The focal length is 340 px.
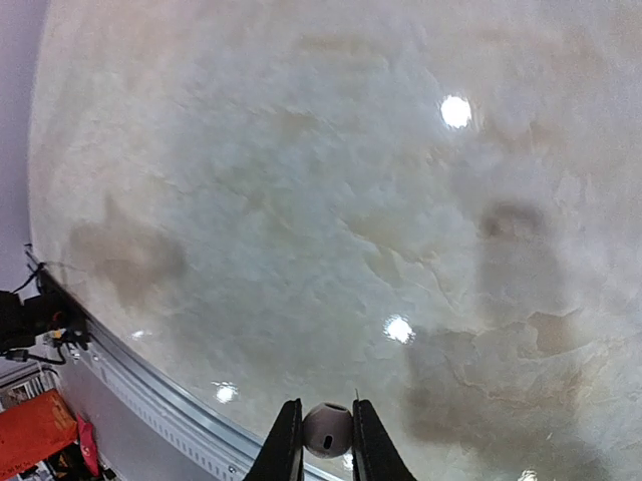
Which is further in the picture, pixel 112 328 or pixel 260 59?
pixel 112 328

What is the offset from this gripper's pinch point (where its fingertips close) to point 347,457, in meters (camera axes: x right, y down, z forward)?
(0.019, 0.124, 0.145)

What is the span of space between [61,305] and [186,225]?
364mm

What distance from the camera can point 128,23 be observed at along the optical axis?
26.8 centimetres

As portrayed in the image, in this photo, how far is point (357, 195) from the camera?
0.197 m

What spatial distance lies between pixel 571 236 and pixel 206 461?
42.7 cm

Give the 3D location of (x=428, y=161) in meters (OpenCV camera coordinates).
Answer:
(0.057, -0.042, 0.175)

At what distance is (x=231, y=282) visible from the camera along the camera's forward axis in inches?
10.01

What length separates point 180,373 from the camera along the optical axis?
0.315 metres

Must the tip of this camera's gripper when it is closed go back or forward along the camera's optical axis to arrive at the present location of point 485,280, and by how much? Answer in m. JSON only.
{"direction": "forward", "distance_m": 0.078}

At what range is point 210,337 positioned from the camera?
0.279 meters

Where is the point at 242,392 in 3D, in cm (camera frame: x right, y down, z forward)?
(-7.1, 13.5, 27.6)

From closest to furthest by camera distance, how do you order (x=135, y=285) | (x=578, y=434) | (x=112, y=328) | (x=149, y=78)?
(x=578, y=434) < (x=149, y=78) < (x=135, y=285) < (x=112, y=328)

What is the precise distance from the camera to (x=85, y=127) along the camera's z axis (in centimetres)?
32.9

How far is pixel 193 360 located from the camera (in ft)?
0.981

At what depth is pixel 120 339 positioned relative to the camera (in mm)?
366

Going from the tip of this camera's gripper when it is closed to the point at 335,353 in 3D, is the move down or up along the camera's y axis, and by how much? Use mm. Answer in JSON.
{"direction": "down", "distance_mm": 25}

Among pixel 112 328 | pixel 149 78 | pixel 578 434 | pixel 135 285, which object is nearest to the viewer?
pixel 578 434

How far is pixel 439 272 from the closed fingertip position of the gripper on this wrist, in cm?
11.5

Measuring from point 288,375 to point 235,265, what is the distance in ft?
0.306

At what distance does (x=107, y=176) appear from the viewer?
0.316 m

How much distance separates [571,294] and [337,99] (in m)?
0.173

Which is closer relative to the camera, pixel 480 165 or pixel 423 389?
pixel 480 165

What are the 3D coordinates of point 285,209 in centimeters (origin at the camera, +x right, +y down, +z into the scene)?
(-2.4, -1.9, 22.0)

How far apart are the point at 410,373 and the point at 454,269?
0.244ft

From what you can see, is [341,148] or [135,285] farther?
[135,285]

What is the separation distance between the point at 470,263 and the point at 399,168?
65mm
